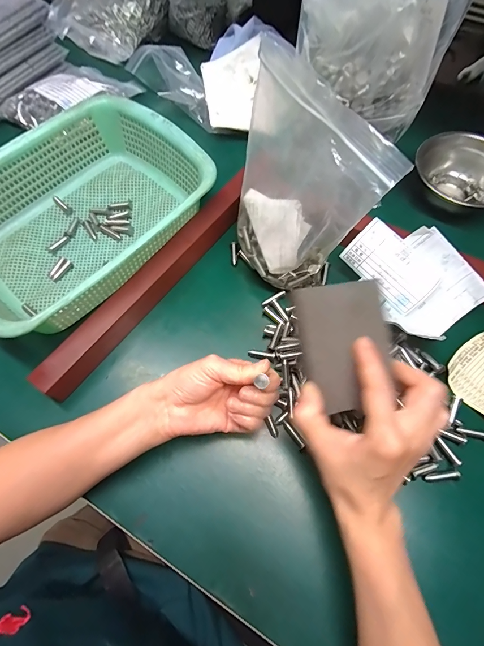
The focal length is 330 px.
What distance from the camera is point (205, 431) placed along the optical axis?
28.5 centimetres

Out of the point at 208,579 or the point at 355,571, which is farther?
the point at 208,579

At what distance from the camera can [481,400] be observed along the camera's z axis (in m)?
0.338

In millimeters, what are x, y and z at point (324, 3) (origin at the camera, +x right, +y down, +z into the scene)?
(75, -292, 300)

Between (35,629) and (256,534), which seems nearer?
(35,629)

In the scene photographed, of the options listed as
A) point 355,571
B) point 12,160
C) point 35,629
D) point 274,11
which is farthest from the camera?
point 274,11

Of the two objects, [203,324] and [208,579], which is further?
[203,324]

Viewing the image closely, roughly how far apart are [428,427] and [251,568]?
0.190 meters

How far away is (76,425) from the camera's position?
0.287 meters

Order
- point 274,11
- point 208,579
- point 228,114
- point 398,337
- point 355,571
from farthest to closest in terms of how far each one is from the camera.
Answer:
1. point 274,11
2. point 228,114
3. point 398,337
4. point 208,579
5. point 355,571

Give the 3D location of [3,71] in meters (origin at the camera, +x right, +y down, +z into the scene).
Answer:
(-0.358, -0.377, 0.492)

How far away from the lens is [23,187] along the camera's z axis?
16.27 inches

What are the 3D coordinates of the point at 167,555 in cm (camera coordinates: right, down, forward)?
(-6.6, 20.3, 28.7)

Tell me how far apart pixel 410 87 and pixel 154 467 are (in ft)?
1.502

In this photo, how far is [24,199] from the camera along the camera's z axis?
422 mm

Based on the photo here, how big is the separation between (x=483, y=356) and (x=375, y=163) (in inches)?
10.40

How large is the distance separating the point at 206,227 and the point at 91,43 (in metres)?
0.492

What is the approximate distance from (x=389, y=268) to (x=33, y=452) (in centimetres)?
38.8

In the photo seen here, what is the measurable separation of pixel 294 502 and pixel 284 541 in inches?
1.24

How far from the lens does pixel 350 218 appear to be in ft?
0.840

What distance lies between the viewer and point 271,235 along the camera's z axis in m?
0.340

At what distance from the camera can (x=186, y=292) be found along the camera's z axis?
15.72 inches

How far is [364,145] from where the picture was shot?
0.223 meters
